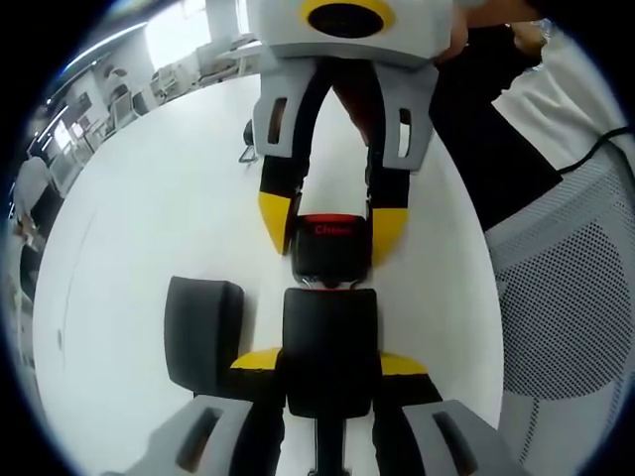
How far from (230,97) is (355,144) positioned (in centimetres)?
28.4

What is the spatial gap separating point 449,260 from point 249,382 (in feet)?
0.532

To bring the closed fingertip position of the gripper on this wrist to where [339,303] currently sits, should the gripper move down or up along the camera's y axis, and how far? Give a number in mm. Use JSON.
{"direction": "up", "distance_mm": 33}

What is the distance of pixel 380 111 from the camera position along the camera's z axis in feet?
0.309

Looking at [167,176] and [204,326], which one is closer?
[204,326]

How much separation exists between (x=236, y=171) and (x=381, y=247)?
15.9 cm

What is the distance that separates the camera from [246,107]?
257mm

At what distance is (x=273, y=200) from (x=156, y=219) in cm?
14.7

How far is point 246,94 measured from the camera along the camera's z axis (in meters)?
0.285

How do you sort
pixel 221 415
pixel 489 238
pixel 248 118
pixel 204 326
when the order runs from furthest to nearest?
pixel 248 118, pixel 489 238, pixel 204 326, pixel 221 415

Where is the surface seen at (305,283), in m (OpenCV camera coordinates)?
(-0.013, 0.019, 0.137)

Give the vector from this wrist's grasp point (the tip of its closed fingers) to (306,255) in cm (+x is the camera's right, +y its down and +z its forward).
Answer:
(-1.5, -5.7, 1.3)

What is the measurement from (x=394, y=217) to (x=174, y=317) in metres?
0.153

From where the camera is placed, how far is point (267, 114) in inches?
3.93

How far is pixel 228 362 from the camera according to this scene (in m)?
0.106

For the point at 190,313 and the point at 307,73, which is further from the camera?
the point at 190,313

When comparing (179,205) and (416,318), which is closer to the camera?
(416,318)

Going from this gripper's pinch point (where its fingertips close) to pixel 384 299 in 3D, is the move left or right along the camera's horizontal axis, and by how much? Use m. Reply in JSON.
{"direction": "right", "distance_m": 0.037}

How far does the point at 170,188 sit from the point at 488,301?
33.5cm

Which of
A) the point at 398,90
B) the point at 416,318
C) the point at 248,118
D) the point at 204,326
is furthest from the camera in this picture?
the point at 248,118

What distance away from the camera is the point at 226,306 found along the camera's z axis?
4.48 inches

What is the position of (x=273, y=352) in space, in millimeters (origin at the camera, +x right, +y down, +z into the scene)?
(-26, 51, 98)

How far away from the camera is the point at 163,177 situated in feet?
0.627

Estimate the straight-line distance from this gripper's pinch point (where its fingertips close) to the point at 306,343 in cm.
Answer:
2.7

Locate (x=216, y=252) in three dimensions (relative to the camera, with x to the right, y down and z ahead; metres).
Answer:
(-0.084, -0.001, 0.150)

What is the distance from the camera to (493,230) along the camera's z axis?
156mm

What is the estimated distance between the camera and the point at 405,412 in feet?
0.168
